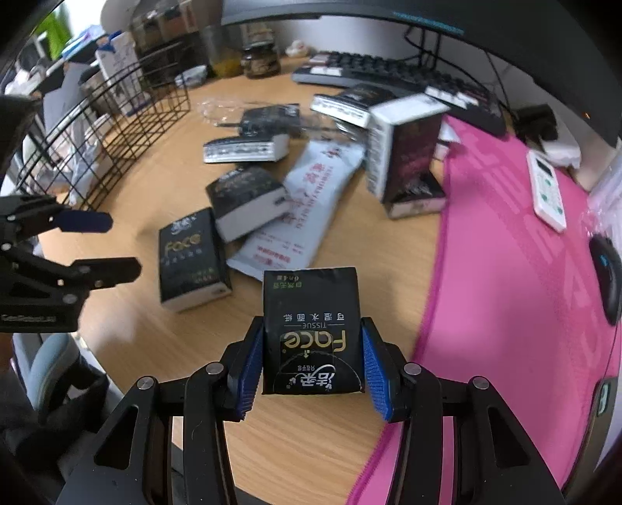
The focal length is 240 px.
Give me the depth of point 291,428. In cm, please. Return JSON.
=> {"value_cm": 11.4}
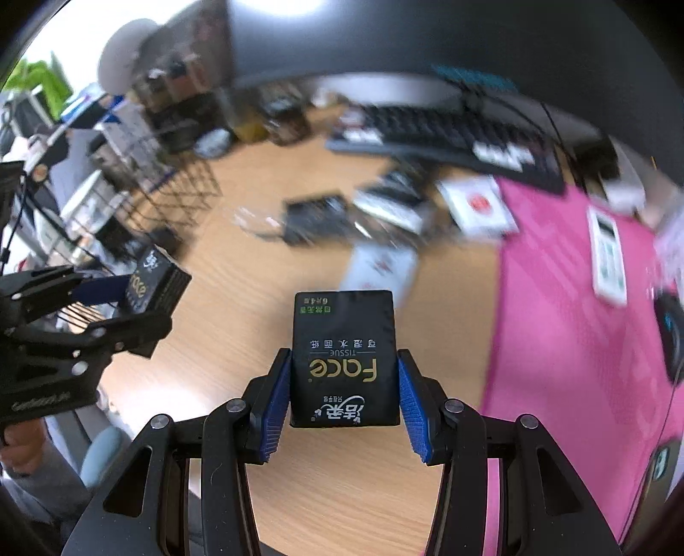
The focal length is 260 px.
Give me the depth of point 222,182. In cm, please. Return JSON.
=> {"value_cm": 35.4}
